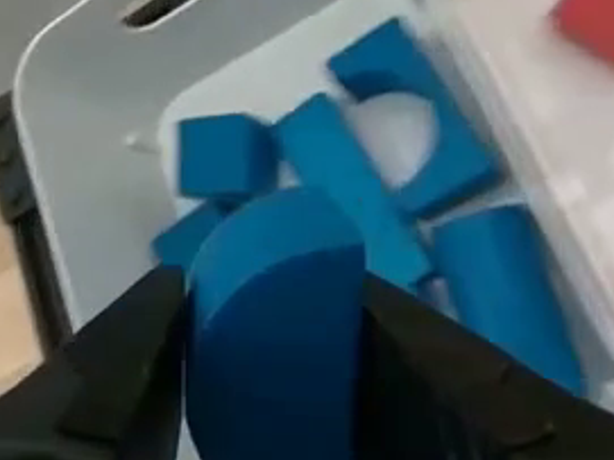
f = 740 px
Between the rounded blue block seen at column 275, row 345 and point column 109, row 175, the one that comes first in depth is the rounded blue block seen at column 275, row 345.
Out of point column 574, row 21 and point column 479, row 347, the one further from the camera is point column 574, row 21.
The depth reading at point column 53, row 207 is 23.4 cm.
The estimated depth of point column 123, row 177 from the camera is 28.2 cm.
